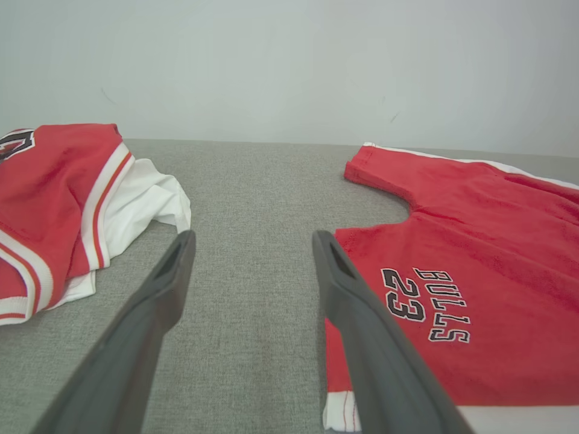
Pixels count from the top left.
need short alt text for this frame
Two red and white sports garments lie on a grey surface in front of a pale wall, with two dark gripper fingers in the foreground.
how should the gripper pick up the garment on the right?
Pinch a fold or edge of the fabric gently and lift slowly so it doesn't snag.
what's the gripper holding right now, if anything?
Nothing, it's empty
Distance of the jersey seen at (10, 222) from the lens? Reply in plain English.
I'd estimate 7.1in.
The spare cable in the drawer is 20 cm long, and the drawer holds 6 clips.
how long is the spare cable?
20 cm
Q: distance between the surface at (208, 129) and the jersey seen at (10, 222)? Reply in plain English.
approx 17.3in
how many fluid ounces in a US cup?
8 fluid ounces
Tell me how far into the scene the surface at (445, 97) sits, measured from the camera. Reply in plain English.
About 24.1in.
